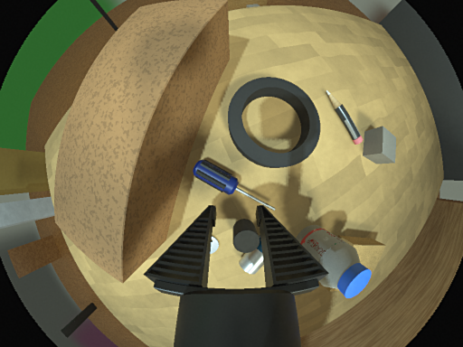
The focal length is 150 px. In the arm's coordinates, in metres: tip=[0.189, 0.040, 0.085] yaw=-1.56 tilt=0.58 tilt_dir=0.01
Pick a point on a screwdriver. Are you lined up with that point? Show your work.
Screwdriver: pixel (221, 180)
Going straight down, the gripper lands at: (235, 200)
Offset right in the image ≈ -0.015 m
Offset up in the image ≈ 0.024 m
Image right, in the arm's axes = (cos(yaw), sin(yaw)) = (cos(-1.56), sin(-1.56)) = (0.011, -1.000)
Image up, in the arm's axes = (-sin(yaw), cos(yaw)) = (1.000, 0.011)
Move = offset right · image right + offset up · image up = -0.015 · (0.011, -1.000) + 0.024 · (1.000, 0.011) = (0.024, 0.015) m
New position = tip + move = (0.189, 0.040) + (0.024, 0.015) = (0.213, 0.055) m
Length of the move = √(0.024² + 0.015²) = 0.028 m
Lined up (within 0.02 m)? 0.028 ≥ 0.02, so no
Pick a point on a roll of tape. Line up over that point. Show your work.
Roll of tape: pixel (292, 99)
Going straight down, the gripper lands at: (235, 200)
Offset right in the image ≈ 0.067 m
Offset up in the image ≈ 0.119 m
Image right, in the arm's axes = (cos(yaw), sin(yaw)) = (cos(-1.56), sin(-1.56)) = (0.011, -1.000)
Image up, in the arm's axes = (-sin(yaw), cos(yaw)) = (1.000, 0.011)
Move = offset right · image right + offset up · image up = 0.067 · (0.011, -1.000) + 0.119 · (1.000, 0.011) = (0.120, -0.066) m
New position = tip + move = (0.189, 0.040) + (0.120, -0.066) = (0.309, -0.026) m
Length of the move = √(0.120² + (-0.066)²) = 0.137 m
Lined up before the move (within 0.02 m)? 0.137 ≥ 0.02, so no
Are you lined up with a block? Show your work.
Block: pixel (380, 145)
Going straight down, the gripper lands at: (235, 200)
Offset right in the image ≈ 0.196 m
Offset up in the image ≈ 0.070 m
Image right, in the arm's axes = (cos(yaw), sin(yaw)) = (cos(-1.56), sin(-1.56)) = (0.011, -1.000)
Image up, in the arm's axes = (-sin(yaw), cos(yaw)) = (1.000, 0.011)
Move = offset right · image right + offset up · image up = 0.196 · (0.011, -1.000) + 0.070 · (1.000, 0.011) = (0.072, -0.195) m
New position = tip + move = (0.189, 0.040) + (0.072, -0.195) = (0.261, -0.155) m
Length of the move = √(0.072² + (-0.195)²) = 0.208 m
Lined up (within 0.02 m)? 0.208 ≥ 0.02, so no
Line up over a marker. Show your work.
Marker: pixel (345, 119)
Going straight down, the gripper lands at: (235, 200)
Offset right in the image ≈ 0.150 m
Offset up in the image ≈ 0.104 m
Image right, in the arm's axes = (cos(yaw), sin(yaw)) = (cos(-1.56), sin(-1.56)) = (0.011, -1.000)
Image up, in the arm's axes = (-sin(yaw), cos(yaw)) = (1.000, 0.011)
Move = offset right · image right + offset up · image up = 0.150 · (0.011, -1.000) + 0.104 · (1.000, 0.011) = (0.106, -0.149) m
New position = tip + move = (0.189, 0.040) + (0.106, -0.149) = (0.295, -0.109) m
Length of the move = √(0.106² + (-0.149)²) = 0.183 m
Lined up before the move (within 0.02 m)? 0.183 ≥ 0.02, so no
